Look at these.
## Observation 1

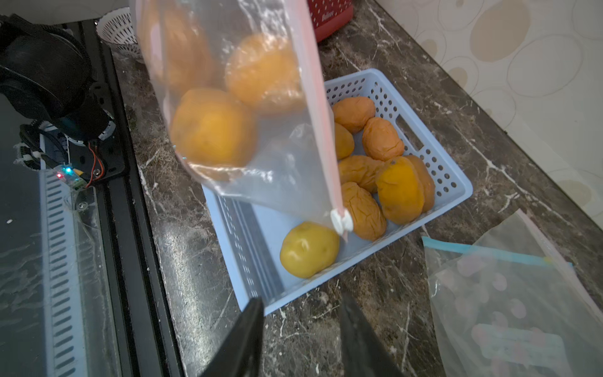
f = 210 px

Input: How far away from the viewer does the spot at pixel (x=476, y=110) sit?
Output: 19.2 inches
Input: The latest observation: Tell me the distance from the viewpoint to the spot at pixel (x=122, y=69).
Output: 17.0 inches
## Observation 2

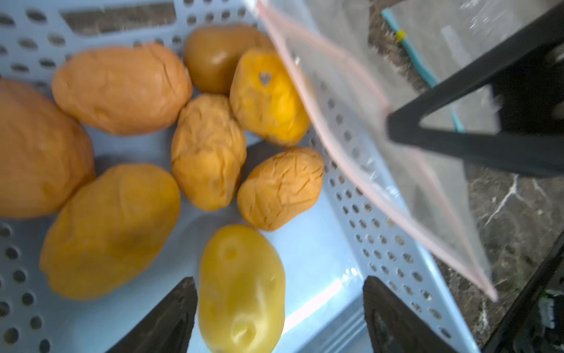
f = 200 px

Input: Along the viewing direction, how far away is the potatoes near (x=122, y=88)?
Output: 5.3 inches
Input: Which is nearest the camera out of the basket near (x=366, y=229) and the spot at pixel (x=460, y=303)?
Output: the basket near (x=366, y=229)
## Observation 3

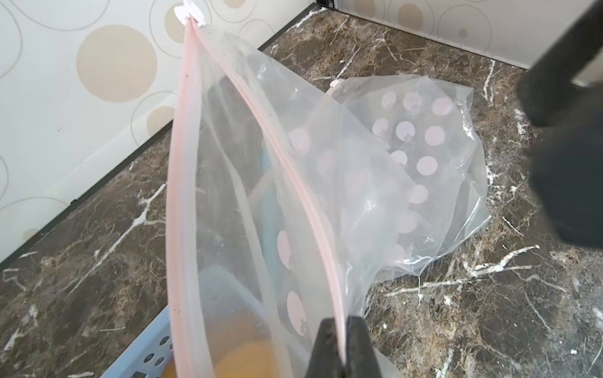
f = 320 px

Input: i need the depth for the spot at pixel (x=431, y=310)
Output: 12.7 inches
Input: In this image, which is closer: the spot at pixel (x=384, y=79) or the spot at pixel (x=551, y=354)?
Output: the spot at pixel (x=551, y=354)
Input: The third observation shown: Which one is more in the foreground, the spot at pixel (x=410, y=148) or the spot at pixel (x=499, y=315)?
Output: the spot at pixel (x=499, y=315)
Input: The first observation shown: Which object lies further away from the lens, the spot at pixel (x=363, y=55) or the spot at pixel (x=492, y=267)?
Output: the spot at pixel (x=363, y=55)
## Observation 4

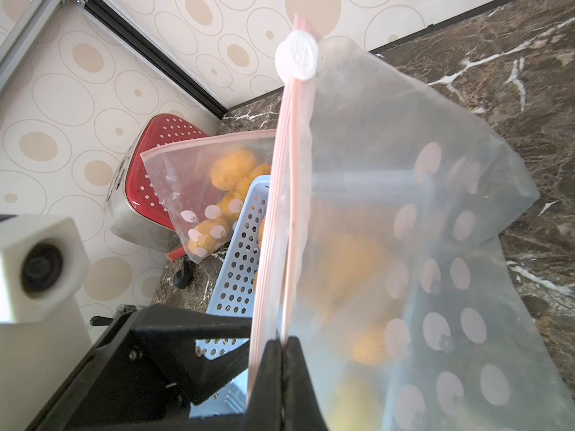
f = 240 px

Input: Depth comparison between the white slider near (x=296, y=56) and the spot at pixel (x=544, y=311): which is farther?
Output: the spot at pixel (x=544, y=311)
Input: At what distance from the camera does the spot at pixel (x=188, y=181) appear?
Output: 14.1 inches
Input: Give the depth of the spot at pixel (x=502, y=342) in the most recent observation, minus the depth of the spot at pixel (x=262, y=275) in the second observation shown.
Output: 2.8 inches
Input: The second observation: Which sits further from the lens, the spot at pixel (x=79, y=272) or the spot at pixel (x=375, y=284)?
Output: the spot at pixel (x=79, y=272)
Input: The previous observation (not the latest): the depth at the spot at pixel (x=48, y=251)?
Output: 18.1 inches
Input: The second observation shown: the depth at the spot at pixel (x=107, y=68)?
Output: 5.1 inches
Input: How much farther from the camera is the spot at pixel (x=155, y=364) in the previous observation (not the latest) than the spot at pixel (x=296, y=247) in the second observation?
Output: 4.1 inches
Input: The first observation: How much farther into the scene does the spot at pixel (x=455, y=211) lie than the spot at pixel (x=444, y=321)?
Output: 3.2 inches
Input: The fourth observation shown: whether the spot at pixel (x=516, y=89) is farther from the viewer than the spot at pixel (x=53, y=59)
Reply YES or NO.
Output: NO
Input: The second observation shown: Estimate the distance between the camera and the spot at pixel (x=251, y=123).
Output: 5.7 inches
